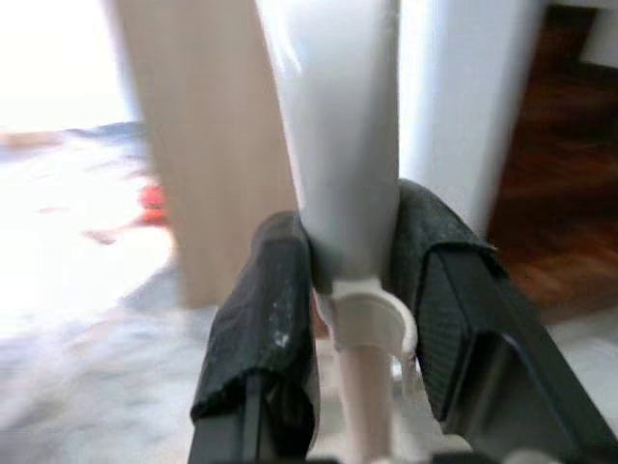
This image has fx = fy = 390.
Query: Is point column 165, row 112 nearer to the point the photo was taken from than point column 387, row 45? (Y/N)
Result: N
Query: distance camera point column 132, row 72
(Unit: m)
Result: 0.858 m
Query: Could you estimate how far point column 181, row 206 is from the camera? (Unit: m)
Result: 0.993 m
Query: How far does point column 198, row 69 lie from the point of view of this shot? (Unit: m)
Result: 0.874 m
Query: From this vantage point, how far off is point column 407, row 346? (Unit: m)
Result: 0.070 m
